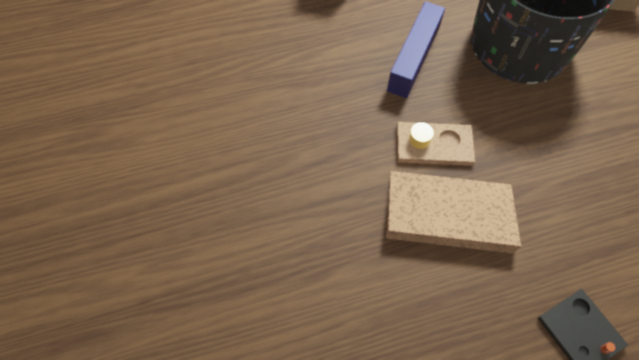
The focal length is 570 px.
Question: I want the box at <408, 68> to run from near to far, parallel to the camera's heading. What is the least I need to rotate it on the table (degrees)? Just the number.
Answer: 22

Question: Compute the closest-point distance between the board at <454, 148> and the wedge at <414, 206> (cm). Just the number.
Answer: 1.3

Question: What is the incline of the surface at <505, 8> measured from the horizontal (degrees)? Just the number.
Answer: 89

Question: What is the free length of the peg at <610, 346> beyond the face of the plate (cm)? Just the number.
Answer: 1.3

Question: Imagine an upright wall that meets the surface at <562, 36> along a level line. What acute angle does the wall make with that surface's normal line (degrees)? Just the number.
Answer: 89

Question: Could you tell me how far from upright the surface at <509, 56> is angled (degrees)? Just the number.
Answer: 4

